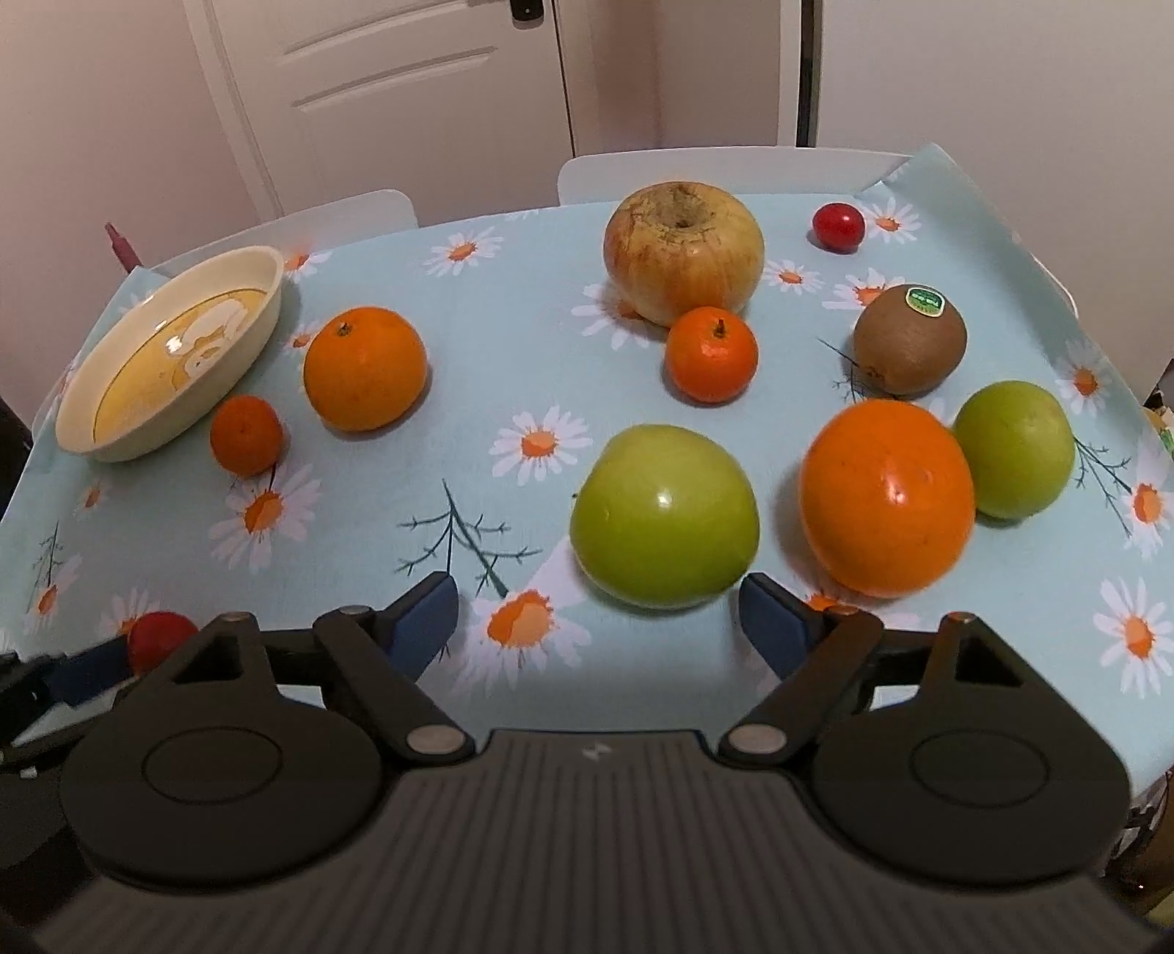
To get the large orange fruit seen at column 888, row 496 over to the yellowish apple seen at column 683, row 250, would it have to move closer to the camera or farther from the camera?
farther
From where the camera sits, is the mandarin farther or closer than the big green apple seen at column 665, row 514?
farther
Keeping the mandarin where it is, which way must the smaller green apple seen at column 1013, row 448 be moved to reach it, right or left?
left
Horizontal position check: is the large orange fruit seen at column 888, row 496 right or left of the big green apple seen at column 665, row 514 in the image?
right
